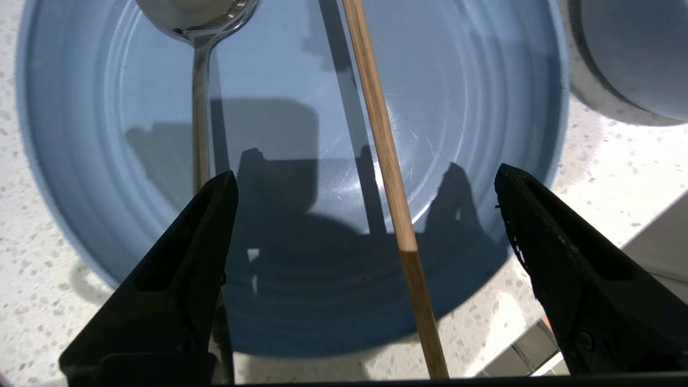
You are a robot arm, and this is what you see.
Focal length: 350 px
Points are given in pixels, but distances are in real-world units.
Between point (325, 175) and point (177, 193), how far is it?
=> about 0.068 m
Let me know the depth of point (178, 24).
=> about 0.147 m
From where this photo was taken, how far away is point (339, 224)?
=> about 0.163 m
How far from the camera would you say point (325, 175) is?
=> about 0.165 m
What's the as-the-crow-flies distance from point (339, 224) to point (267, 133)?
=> about 0.055 m
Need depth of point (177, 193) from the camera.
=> about 0.158 m
